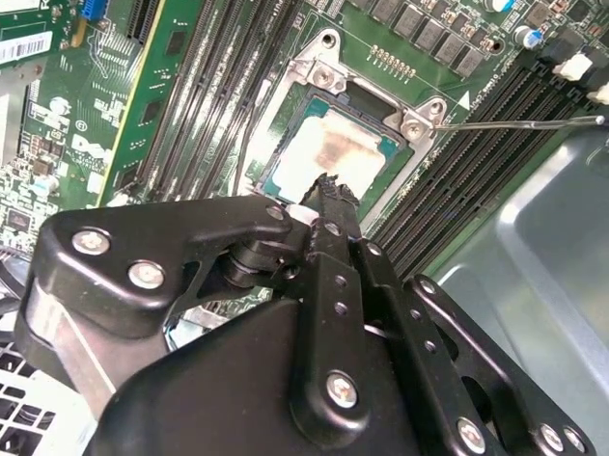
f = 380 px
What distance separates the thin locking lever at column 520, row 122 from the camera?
Roughly 17.2 centimetres from the viewpoint.
